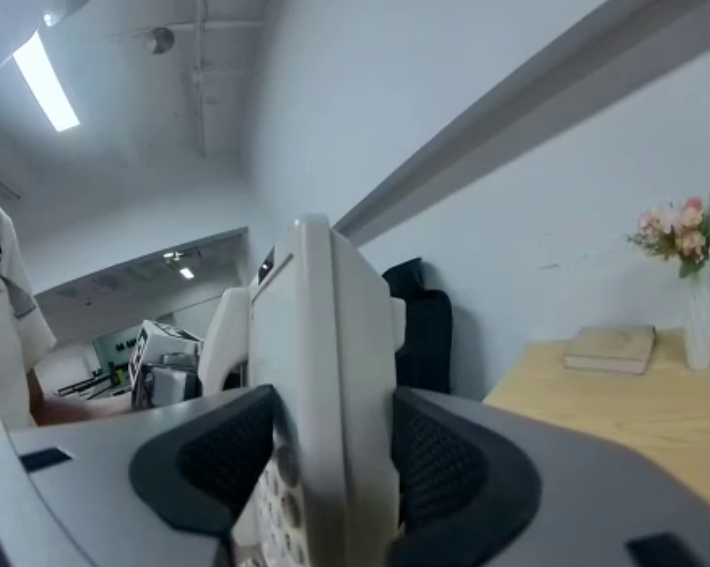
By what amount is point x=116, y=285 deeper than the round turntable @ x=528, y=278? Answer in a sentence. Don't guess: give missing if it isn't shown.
missing
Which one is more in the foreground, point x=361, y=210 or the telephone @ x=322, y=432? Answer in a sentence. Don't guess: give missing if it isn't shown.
The telephone @ x=322, y=432 is in front.
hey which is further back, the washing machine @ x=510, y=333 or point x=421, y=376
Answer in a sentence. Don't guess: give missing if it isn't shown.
missing
